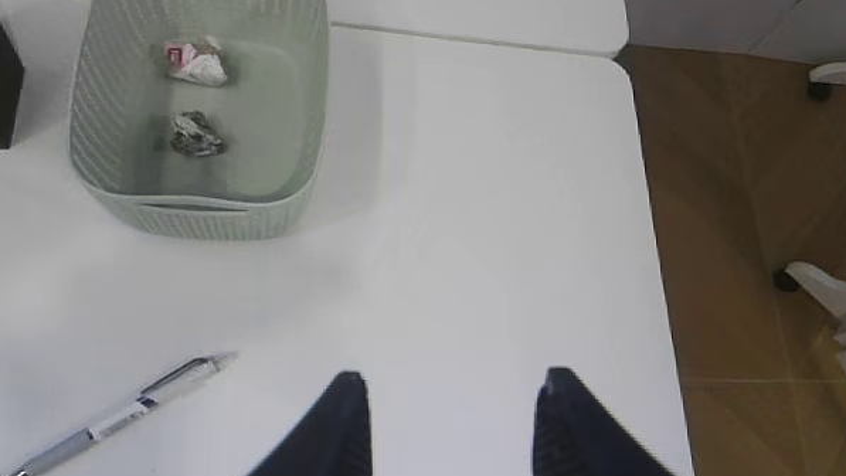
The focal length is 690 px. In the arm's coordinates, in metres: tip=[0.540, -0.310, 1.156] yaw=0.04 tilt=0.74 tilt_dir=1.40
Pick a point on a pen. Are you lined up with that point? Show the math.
Pen: at (177, 383)
Going straight down, the gripper lands at: (335, 441)
Offset right in the picture ~ -0.105 m
Offset up in the picture ~ 0.038 m
Picture right, in the arm's axes = (cos(yaw), sin(yaw)) = (cos(0.04), sin(0.04)) = (0.999, 0.040)
Picture up, in the arm's axes = (-sin(yaw), cos(yaw)) = (-0.040, 0.999)
Move = offset right * picture right + offset up * picture up = -0.105 * (0.999, 0.040) + 0.038 * (-0.040, 0.999) = (-0.106, 0.034) m
Target = tip + move = (0.540, -0.310) + (-0.106, 0.034) = (0.434, -0.276) m
Distance to move = sqrt((-0.106)**2 + 0.034**2) = 0.111 m
Lined up (within 0.02 m)? 0.111 >= 0.02, so no
